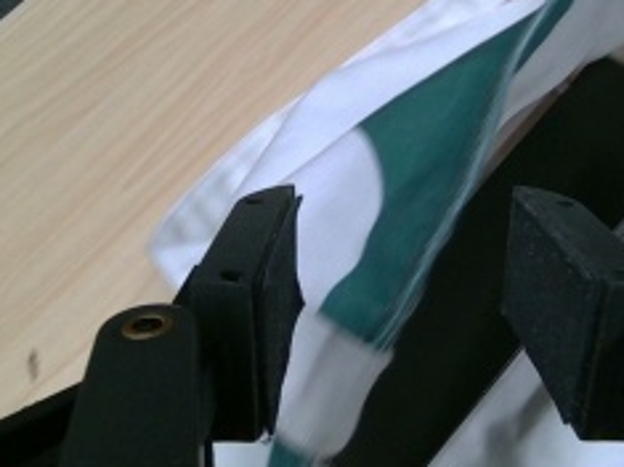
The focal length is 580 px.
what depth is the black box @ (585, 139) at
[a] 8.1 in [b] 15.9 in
a
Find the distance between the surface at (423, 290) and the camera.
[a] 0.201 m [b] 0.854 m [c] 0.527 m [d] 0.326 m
a
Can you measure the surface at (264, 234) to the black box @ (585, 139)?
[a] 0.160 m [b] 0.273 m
a
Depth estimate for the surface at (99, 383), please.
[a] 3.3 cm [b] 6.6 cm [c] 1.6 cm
b
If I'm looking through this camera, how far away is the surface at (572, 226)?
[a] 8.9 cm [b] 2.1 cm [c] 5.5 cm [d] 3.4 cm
a
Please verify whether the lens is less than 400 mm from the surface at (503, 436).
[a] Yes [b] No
a
